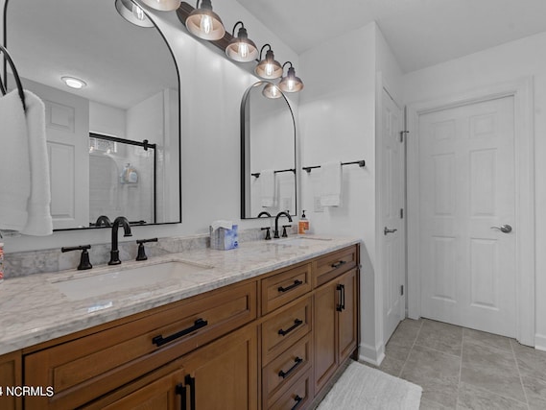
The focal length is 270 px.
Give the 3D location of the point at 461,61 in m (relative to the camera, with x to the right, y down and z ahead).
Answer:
(1.78, -1.35, 2.53)

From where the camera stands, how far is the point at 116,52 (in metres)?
1.26

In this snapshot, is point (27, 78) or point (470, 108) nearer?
point (27, 78)

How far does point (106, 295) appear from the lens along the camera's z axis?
768 millimetres

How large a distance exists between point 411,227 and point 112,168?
8.80ft

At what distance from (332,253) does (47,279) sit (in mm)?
1350

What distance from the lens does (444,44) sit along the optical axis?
234 cm

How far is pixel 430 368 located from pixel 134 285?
2041 mm

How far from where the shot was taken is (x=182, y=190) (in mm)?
1505

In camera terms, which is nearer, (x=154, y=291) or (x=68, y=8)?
(x=154, y=291)

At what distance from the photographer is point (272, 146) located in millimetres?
2131

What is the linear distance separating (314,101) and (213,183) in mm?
1277

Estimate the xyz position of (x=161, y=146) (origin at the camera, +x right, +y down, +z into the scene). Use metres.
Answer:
(-0.58, -0.30, 1.40)

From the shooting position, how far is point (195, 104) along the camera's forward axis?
157cm

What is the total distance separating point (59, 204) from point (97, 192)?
0.15 metres

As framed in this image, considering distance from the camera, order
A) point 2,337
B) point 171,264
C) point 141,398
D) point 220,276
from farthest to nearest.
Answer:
point 171,264 > point 220,276 > point 141,398 > point 2,337

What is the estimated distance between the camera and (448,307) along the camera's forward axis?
2606mm

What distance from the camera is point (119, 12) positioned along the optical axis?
1.26 meters

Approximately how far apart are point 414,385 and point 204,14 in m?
2.47

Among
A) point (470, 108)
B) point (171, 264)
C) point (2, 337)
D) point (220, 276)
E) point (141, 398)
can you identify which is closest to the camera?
point (2, 337)

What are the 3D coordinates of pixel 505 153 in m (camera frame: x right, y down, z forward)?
(2.03, -0.45, 2.35)

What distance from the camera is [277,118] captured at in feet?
7.23

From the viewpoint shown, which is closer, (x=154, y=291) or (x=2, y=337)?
(x=2, y=337)
